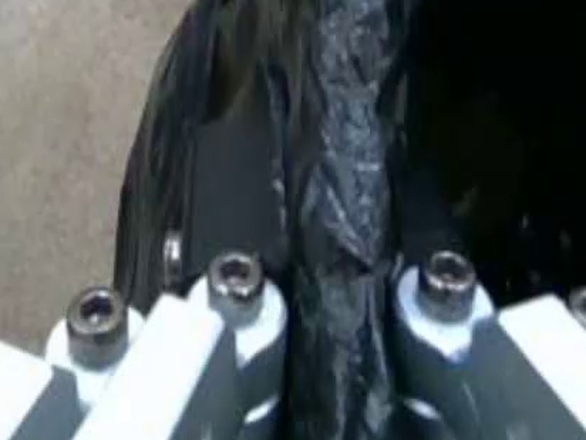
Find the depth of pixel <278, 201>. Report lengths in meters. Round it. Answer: Approximately 0.11 meters
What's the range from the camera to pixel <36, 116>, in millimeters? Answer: Approximately 469 millimeters
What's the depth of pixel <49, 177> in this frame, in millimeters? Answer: Approximately 455 millimeters
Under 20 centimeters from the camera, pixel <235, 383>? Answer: Yes
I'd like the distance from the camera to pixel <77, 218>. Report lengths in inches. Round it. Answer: Approximately 18 inches
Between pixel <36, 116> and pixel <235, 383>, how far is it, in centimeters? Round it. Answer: Approximately 42 centimeters
